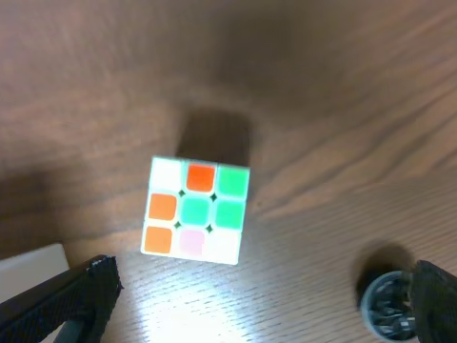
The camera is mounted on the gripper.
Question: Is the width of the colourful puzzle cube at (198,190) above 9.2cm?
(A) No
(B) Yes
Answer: A

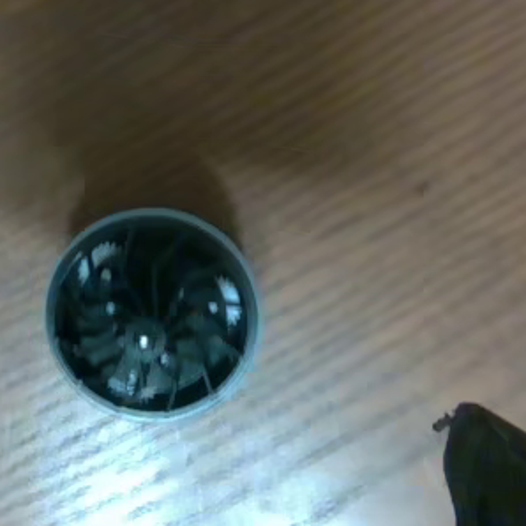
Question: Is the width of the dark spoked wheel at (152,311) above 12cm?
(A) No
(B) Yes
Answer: A

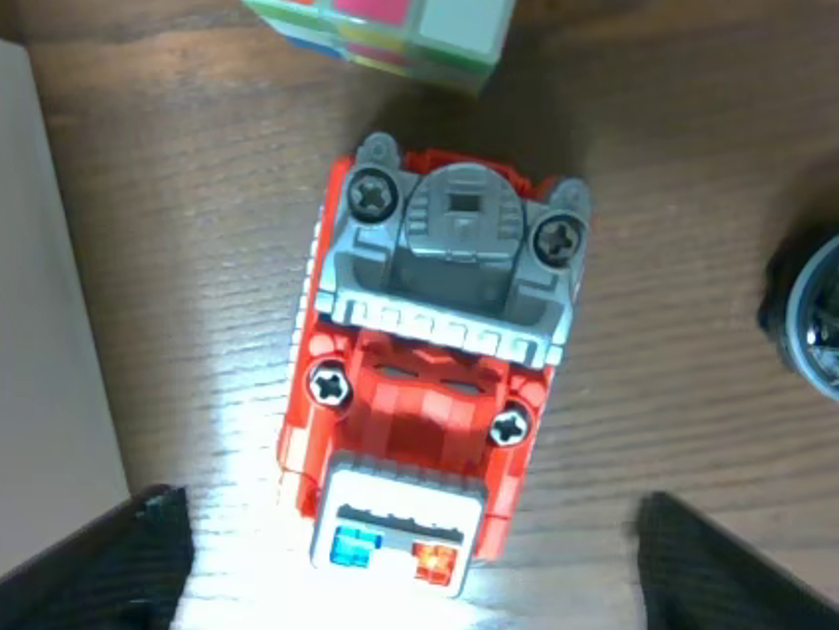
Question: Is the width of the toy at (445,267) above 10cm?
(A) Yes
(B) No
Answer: B

